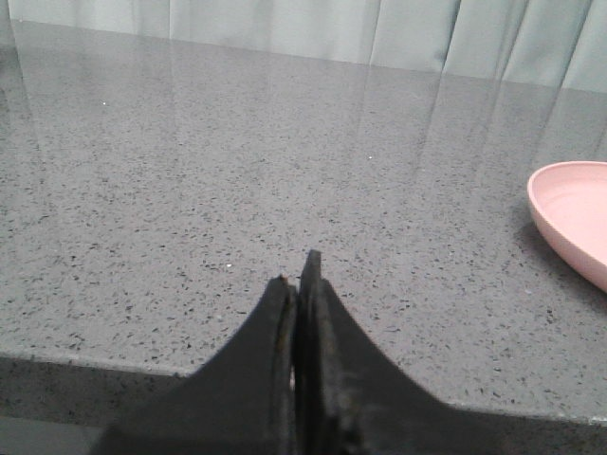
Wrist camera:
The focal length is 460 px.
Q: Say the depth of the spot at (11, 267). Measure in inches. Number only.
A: 8.6
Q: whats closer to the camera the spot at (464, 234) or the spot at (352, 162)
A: spot at (464, 234)
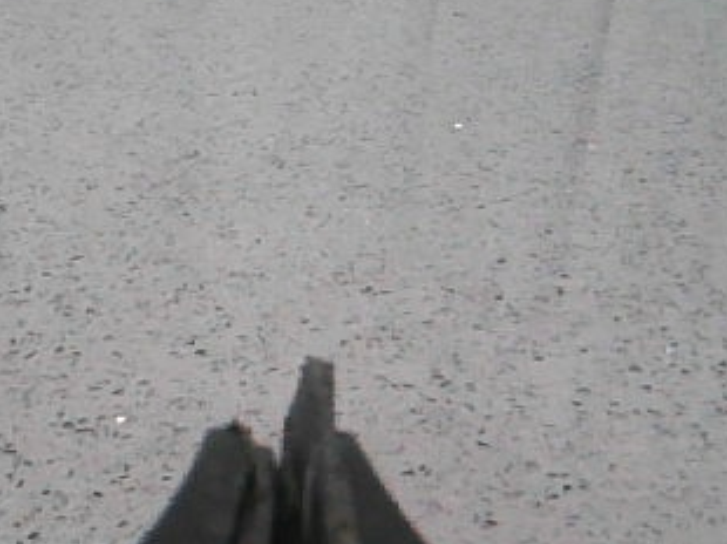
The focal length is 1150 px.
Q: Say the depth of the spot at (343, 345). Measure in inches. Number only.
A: 10.6
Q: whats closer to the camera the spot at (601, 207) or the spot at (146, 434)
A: spot at (146, 434)
